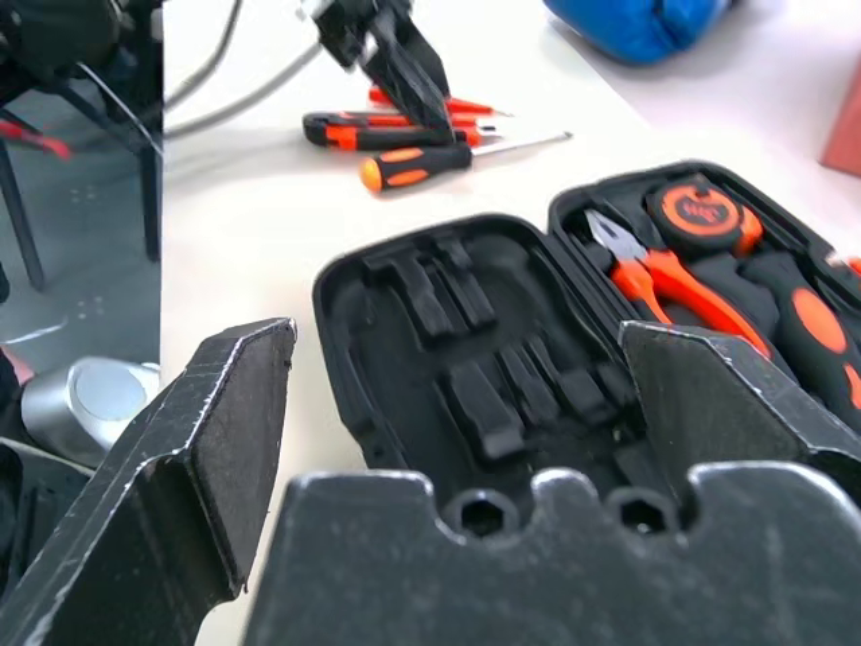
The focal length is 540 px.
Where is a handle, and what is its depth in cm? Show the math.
Pixel: (405, 167)
Edges: (361, 177), (471, 152)
Apparent span = sqrt((471 - 361)^2 + (177 - 152)^2) = 113 px
Real span: about 8.5 cm
Distance = focal length * real span / apparent span = 540 * 8.5 / 113 = 40.6 cm
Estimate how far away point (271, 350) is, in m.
0.090
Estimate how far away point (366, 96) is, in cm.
46.3
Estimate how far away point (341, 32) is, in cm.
36.3
